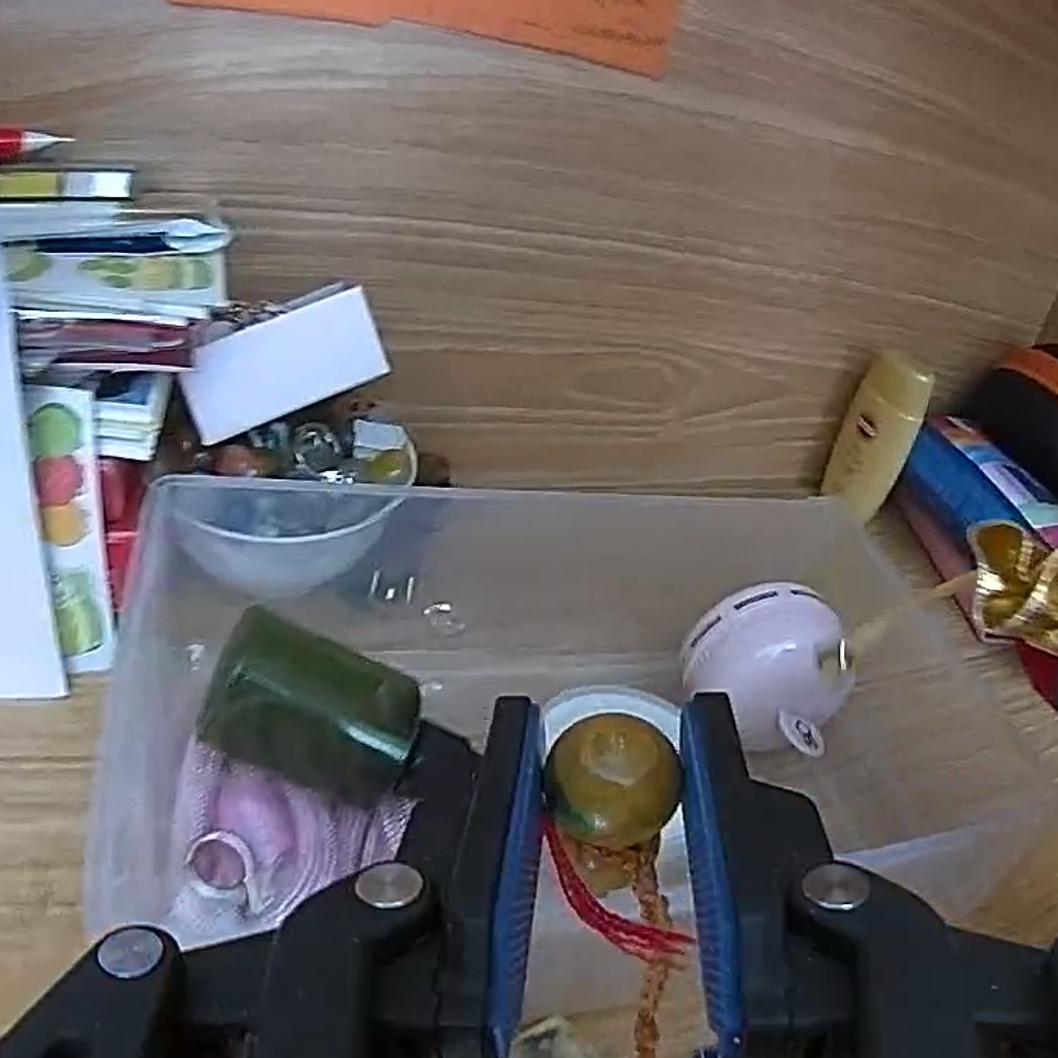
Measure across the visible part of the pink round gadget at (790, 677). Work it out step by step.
True size ≈ 5.6 cm
Opposite edges: (712, 606), (833, 716)
Size in the image = sqrt((833 - 712)^2 + (716 - 606)^2) = 164 px
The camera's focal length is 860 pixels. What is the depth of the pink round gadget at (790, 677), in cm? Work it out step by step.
Depth = focal length * true size / size in the image = 860 * 5.6 / 164 = 29.4 cm
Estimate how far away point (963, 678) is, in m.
0.26
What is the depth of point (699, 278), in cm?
39.7
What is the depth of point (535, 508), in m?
0.29
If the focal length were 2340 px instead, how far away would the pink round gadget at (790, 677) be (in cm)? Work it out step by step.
Depth = focal length * true size / size in the image = 2340 * 5.6 / 164 = 79.9 cm
